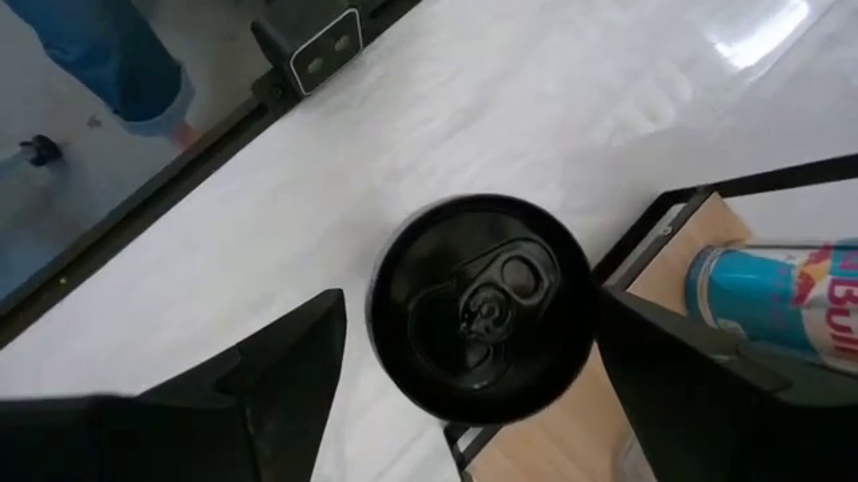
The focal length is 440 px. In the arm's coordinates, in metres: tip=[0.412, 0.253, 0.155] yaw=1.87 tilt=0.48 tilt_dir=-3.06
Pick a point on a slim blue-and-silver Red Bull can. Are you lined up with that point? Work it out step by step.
Slim blue-and-silver Red Bull can: at (770, 292)
Spot straight below the gripper: (471, 314)
Error right in the image ≈ 0.137 m
Error up in the image ≈ 0.005 m
Image right, in the arm's axes = (cos(yaw), sin(yaw)) = (cos(1.87), sin(1.87)) = (-0.295, 0.956)
Image up, in the arm's axes = (-sin(yaw), cos(yaw)) = (-0.956, -0.295)
Move = error right × image right + error up × image up = 0.137 × (-0.295, 0.956) + 0.005 × (-0.956, -0.295) = (-0.045, 0.129) m
Goal = tip + move = (0.412, 0.253) + (-0.045, 0.129) = (0.367, 0.382) m
Length of the move = √((-0.045)² + 0.129²) = 0.137 m
Lined up (within 0.02 m)? 0.137 ≥ 0.02, so no
